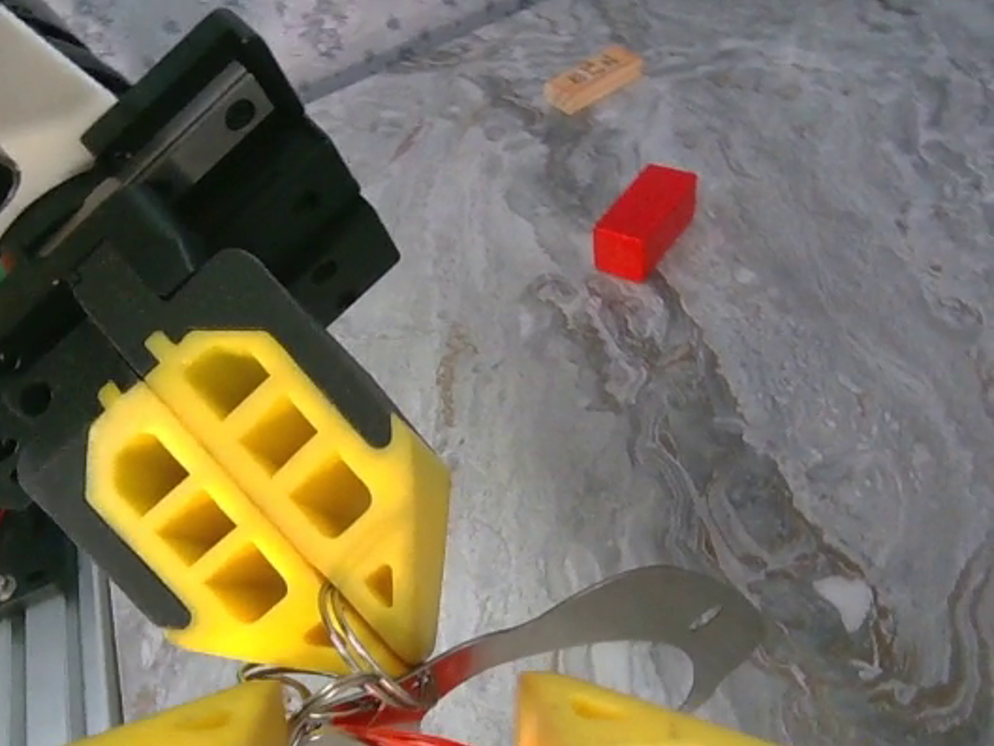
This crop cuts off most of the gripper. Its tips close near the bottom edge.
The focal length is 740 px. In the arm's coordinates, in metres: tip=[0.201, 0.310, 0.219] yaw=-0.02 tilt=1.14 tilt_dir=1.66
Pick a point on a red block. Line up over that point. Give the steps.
Red block: at (649, 217)
Where the gripper would land: below the image
Gap right in the image ≈ 0.098 m
Gap up in the image ≈ 0.298 m
Image right, in the arm's axes = (cos(yaw), sin(yaw)) = (cos(-0.02), sin(-0.02)) = (1.000, -0.020)
Image up, in the arm's axes = (-sin(yaw), cos(yaw)) = (0.020, 1.000)
Move = gap right × image right + gap up × image up = 0.098 × (1.000, -0.020) + 0.298 × (0.020, 1.000) = (0.104, 0.296) m
New position = tip + move = (0.201, 0.310) + (0.104, 0.296) = (0.305, 0.606) m
Distance to move = √(0.104² + 0.296²) = 0.314 m
Lined up before the move (within 0.02 m)? 0.314 ≥ 0.02, so no
